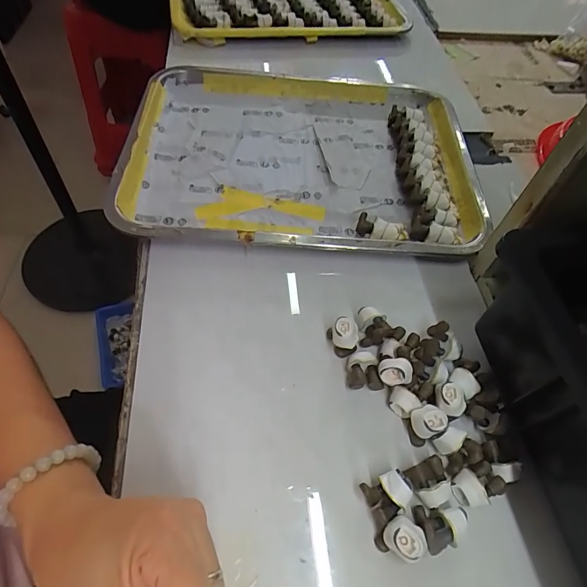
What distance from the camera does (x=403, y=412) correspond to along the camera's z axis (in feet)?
0.924

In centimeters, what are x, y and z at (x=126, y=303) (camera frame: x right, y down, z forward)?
(-48.2, 2.8, 115.2)

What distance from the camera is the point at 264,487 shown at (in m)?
0.253

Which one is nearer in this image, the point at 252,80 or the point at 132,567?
the point at 132,567

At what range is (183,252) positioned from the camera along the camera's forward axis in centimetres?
35.2

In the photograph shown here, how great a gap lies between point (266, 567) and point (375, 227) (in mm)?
267

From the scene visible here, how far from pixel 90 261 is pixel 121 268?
0.324ft

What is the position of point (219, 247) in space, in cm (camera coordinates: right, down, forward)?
(-6.5, -4.0, 34.9)

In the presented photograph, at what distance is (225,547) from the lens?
0.767ft

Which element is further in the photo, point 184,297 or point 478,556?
point 184,297

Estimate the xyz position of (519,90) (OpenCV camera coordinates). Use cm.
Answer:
(32.4, -29.0, 57.1)

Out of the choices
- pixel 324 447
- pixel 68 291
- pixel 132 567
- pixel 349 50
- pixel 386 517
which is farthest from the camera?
pixel 68 291

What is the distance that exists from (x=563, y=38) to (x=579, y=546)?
2.329 ft

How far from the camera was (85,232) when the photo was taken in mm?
1288

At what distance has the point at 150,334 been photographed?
0.313 meters

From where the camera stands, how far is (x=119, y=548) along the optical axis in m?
0.175

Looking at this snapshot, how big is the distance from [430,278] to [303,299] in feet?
0.386

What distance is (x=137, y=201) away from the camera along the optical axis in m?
0.372

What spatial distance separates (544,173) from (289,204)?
8.17 inches

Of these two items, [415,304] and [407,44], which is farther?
[407,44]

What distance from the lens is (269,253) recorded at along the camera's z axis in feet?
1.134

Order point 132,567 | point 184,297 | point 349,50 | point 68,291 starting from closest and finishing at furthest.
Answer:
point 132,567
point 184,297
point 349,50
point 68,291

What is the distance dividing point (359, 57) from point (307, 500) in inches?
24.08
